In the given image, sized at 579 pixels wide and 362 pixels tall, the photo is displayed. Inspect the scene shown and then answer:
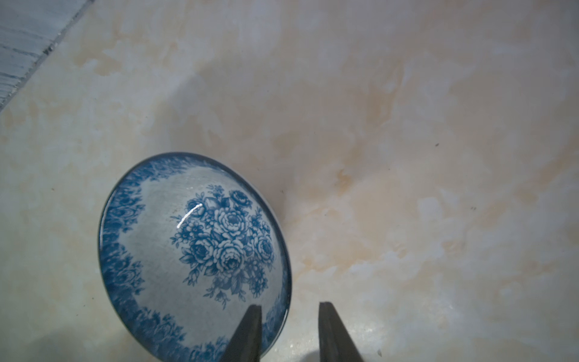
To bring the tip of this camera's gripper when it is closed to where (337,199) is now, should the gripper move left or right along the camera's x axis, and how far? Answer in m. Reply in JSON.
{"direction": "right", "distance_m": 0.035}

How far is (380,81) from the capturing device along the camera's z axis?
12.9 cm

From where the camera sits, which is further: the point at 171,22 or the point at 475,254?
the point at 171,22

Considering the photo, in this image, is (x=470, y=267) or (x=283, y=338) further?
(x=283, y=338)

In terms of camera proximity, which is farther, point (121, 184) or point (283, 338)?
point (283, 338)

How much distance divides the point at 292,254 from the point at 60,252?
0.261m

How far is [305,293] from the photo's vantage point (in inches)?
6.28

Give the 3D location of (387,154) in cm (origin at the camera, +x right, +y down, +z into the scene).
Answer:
(6.6, -2.1, 13.3)

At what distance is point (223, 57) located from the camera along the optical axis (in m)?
0.150

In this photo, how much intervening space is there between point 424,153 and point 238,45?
14.5cm

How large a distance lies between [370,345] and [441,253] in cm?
8.2

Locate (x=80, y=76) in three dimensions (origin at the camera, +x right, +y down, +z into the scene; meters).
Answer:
(-0.187, -0.095, 0.184)

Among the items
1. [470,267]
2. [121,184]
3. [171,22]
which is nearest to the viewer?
[121,184]

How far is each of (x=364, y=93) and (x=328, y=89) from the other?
0.075ft

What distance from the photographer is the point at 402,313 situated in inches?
5.68

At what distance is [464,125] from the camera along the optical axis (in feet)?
0.399

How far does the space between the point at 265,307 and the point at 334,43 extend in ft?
0.530

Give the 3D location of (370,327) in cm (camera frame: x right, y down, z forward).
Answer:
(6.2, 9.6, 15.1)

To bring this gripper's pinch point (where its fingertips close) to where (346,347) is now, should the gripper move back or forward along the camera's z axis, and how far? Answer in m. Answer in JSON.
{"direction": "back", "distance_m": 0.029}

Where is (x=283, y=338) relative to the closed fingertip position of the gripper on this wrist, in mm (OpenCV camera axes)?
(-4, 65, 74)

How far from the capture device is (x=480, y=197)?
12.5 cm

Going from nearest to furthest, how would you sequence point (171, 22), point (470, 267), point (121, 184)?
point (121, 184) → point (470, 267) → point (171, 22)

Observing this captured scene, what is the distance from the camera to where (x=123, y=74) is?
0.566 ft

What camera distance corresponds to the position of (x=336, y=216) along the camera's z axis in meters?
0.146

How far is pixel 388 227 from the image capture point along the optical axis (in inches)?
5.47

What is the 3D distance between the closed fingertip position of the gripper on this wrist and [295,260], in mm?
63

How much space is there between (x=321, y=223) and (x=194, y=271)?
0.319ft
